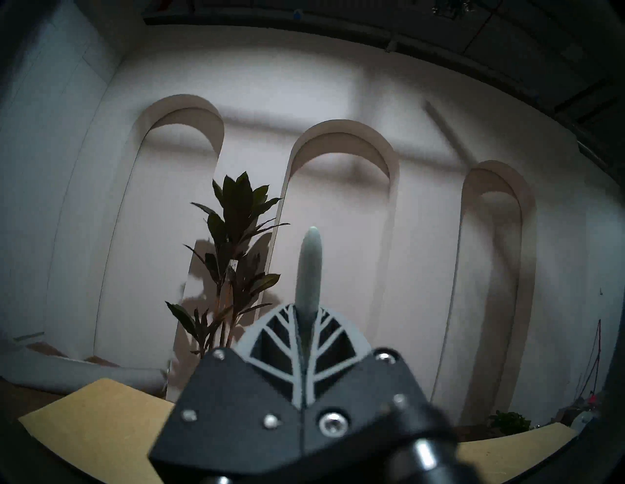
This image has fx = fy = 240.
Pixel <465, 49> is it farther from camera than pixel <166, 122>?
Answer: Yes.
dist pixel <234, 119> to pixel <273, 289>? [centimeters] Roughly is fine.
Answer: 129cm.
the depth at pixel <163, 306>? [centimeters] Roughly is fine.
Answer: 167cm.
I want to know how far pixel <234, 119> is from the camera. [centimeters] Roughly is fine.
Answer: 168cm.
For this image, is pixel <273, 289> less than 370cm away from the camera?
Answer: Yes.
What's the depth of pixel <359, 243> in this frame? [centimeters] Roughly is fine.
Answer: 179cm.
